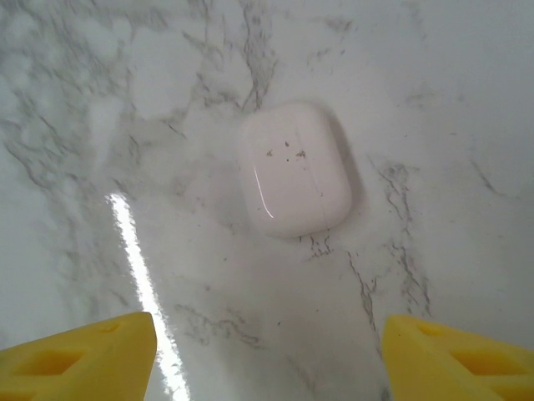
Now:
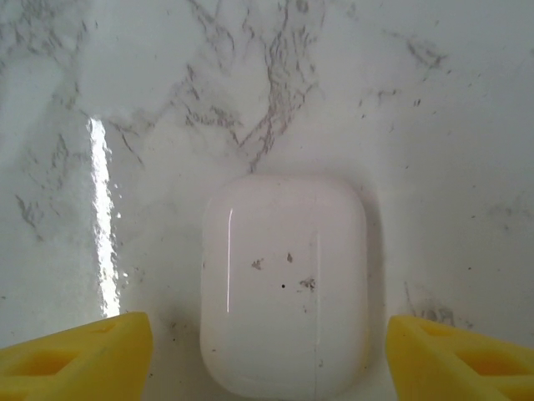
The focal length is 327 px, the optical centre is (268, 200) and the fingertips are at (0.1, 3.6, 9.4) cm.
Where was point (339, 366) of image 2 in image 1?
[333, 195]
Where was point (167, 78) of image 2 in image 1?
[187, 84]
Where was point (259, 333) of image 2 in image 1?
[281, 189]
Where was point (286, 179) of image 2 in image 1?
[273, 109]
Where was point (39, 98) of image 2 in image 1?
[112, 119]
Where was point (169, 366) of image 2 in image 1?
[235, 250]
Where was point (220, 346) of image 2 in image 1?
[261, 206]
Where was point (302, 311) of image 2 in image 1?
[302, 170]
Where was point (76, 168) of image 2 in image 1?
[145, 152]
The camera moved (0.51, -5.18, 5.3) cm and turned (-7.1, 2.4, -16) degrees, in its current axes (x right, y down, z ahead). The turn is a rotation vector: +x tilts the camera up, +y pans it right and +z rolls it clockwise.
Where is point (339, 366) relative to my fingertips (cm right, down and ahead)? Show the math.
Same point in image 1: (333, 195)
Lens distortion: small
Corrected for the turn = (333, 195) rotated by (7.1, -2.4, 16) degrees = (324, 171)
Parallax in y = 171 - 366 = -195 px
Pixels from centre = 171 - 200 = -29 px
Depth = (focal length * move down - pixels from centre * move ahead) / parallax = (327 * (-5.18) - (-29) * 5.3) / (-195) = (-1693.86 - (-153.7)) / (-195) = -1540.16 / (-195) = 7.9 cm
Right of the camera = (x - centre x) * depth / focal length = (339 - 268) * 7.9 / 327 = 1.7 cm
Down from the camera = (y - centre y) * depth / focal length = (366 - 200) * 7.9 / 327 = 4.0 cm
From the fingertips = (right, down, depth) - fingertips = (1.7, 4.0, 7.9) - (0.1, 3.6, 9.4) = (1.6, 0.4, -1.5) cm
Would the fingertips close on that exact spot? yes
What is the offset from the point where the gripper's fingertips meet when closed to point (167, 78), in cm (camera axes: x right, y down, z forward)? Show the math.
Same point in image 1: (187, 84)
Lens distortion: small
Corrected for the turn = (187, 84) rotated by (7.1, -2.4, 16) degrees = (211, 14)
Parallax in y = 14 - 78 = -64 px
Pixels from centre = 14 - 200 = -186 px
Depth = (focal length * move down - pixels from centre * move ahead) / parallax = (327 * (-5.18) - (-186) * 5.3) / (-64) = (-1693.86 - (-985.8)) / (-64) = -708.06 / (-64) = 11.1 cm
Right of the camera = (x - centre x) * depth / focal length = (167 - 268) * 11.1 / 327 = -3.4 cm
Down from the camera = (y - centre y) * depth / focal length = (78 - 200) * 11.1 / 327 = -4.1 cm
From the fingertips = (right, down, depth) - fingertips = (-3.4, -4.1, 11.1) - (0.1, 3.6, 9.4) = (-3.5, -7.7, 1.7) cm
Would the fingertips close on that exact spot? no
